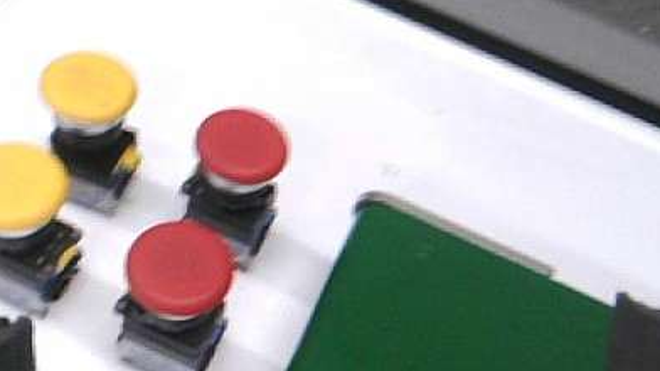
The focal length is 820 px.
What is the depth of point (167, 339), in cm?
30.8
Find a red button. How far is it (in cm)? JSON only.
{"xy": [179, 263], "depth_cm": 28.7}
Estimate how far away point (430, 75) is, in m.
0.47
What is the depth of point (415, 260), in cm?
31.5
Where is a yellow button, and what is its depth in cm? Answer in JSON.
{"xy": [10, 186], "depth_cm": 29.2}
